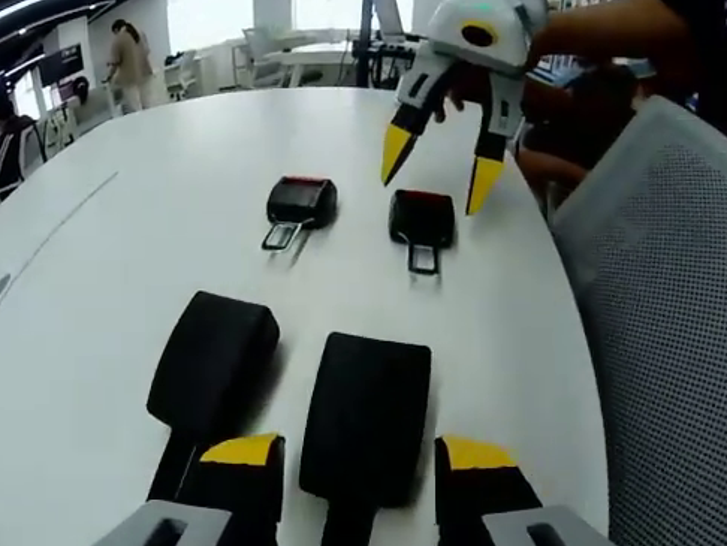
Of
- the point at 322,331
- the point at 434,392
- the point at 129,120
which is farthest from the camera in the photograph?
the point at 129,120

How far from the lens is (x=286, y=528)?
10.7cm

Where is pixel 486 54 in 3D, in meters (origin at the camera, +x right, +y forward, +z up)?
(0.092, 0.179, 0.161)

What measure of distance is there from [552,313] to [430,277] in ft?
0.322

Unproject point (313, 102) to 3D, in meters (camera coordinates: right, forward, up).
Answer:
(-0.093, 0.539, 0.329)

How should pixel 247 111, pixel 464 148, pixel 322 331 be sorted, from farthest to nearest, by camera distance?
pixel 247 111
pixel 464 148
pixel 322 331

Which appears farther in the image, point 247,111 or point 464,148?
point 247,111

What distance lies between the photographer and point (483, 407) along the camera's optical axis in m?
0.155

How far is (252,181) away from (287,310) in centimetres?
17.9

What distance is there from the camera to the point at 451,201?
0.805 ft

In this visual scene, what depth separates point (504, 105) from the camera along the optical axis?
0.209m

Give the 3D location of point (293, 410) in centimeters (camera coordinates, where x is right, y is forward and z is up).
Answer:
(-3.6, 15.2, -7.2)

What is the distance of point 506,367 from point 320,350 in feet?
0.369

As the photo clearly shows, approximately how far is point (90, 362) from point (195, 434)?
12.2 cm

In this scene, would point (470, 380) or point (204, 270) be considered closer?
point (470, 380)

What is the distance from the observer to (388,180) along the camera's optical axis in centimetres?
25.0

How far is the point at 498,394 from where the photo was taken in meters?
0.161

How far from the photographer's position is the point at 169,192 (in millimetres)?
303

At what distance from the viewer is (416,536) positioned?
107mm

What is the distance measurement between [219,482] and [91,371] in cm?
17.1

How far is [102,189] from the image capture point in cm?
32.7

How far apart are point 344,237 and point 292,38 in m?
4.001

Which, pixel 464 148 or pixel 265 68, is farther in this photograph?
pixel 265 68
